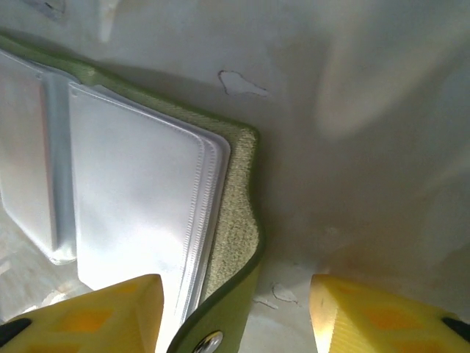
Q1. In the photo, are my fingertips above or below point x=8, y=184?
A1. below

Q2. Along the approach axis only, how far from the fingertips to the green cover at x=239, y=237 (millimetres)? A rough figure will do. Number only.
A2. 7

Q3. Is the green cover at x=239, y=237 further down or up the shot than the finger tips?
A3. up

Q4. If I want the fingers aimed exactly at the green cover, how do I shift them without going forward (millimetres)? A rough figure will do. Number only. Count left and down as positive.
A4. [-1, -15]

